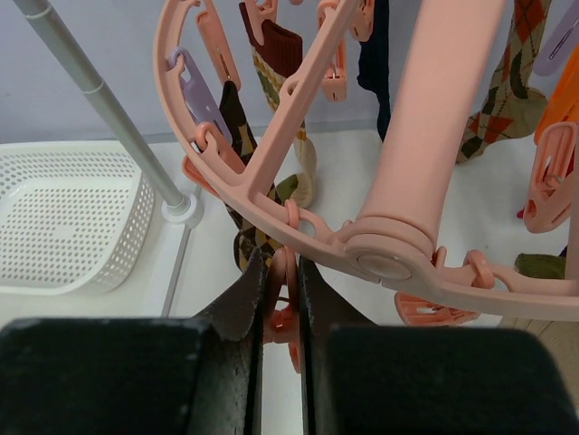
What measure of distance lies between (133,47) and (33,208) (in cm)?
33.8

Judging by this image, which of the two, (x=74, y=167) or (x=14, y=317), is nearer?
(x=14, y=317)

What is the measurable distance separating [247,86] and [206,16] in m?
0.374

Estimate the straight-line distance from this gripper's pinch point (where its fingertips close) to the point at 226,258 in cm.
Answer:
36.6

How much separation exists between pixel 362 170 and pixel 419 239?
1.431 ft

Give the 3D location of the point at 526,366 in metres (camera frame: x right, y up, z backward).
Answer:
(0.021, -0.014, -0.032)

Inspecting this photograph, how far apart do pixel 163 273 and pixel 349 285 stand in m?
0.253

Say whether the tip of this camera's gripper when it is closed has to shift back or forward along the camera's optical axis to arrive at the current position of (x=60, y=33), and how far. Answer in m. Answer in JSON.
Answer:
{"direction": "forward", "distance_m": 0.127}

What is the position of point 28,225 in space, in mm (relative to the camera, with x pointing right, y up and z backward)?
(-447, -13, -597)

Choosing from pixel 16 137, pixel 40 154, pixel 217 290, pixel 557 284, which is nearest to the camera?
pixel 557 284

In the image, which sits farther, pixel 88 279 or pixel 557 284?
pixel 88 279

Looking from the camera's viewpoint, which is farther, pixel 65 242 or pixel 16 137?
pixel 16 137

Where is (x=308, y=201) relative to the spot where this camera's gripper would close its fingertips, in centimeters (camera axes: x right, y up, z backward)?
(2.9, 4.0, -36.1)

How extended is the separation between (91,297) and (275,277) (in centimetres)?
48.7

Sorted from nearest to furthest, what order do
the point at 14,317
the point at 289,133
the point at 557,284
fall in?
the point at 557,284, the point at 289,133, the point at 14,317

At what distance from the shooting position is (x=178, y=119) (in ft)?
0.492

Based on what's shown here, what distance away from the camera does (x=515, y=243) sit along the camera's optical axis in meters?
0.440

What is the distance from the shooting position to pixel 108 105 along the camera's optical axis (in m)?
0.341

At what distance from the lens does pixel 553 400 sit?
1.18 inches

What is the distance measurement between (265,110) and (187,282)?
30.5cm

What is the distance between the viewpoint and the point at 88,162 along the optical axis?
0.577 m

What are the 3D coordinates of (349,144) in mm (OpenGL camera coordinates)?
(93, 115, -559)

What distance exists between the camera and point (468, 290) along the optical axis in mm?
106

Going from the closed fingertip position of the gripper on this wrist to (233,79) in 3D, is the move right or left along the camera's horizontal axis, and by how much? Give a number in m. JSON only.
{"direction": "left", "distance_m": 0.033}

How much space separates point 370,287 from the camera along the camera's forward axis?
0.447m

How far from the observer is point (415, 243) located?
4.22 inches

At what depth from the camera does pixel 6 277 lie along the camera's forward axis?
55.3 centimetres
